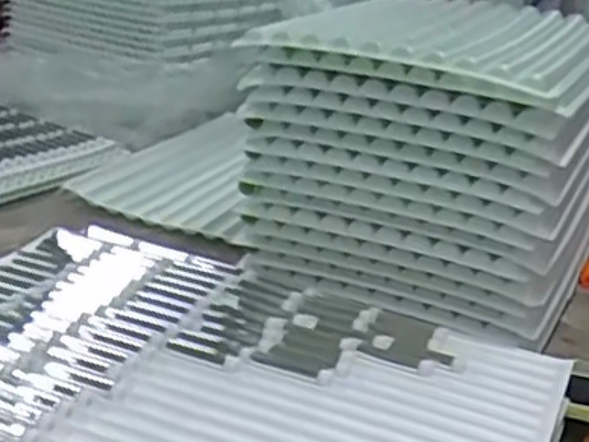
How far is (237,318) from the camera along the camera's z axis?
707mm

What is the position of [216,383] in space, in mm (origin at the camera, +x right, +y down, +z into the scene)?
(-56, 116, 631)

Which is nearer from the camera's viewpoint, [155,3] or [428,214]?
[428,214]

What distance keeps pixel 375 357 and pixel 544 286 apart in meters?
0.21

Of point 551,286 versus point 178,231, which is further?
point 178,231

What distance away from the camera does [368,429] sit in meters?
0.59

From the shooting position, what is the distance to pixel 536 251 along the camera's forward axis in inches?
30.20

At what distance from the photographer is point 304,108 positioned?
823 mm

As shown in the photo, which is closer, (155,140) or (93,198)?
(93,198)

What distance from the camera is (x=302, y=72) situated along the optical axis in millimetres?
808

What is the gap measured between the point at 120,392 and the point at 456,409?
23.5cm

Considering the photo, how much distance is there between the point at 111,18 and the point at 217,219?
0.48 meters

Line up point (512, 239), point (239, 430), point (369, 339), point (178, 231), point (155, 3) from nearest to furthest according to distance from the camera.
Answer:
point (239, 430) < point (369, 339) < point (512, 239) < point (178, 231) < point (155, 3)

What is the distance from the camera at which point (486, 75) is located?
28.35 inches

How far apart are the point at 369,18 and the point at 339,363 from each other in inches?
16.27

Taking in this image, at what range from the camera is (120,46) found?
1.36m

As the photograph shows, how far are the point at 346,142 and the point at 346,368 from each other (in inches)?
9.76

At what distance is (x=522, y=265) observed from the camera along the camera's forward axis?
779mm

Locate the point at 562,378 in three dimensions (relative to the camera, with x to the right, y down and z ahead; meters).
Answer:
(0.209, 0.123, 0.674)

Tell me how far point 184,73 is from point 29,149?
0.901 ft

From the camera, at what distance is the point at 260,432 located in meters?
0.58

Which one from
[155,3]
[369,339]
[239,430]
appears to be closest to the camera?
[239,430]

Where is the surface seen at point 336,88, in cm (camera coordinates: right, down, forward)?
(3.8, -12.2, 80.3)
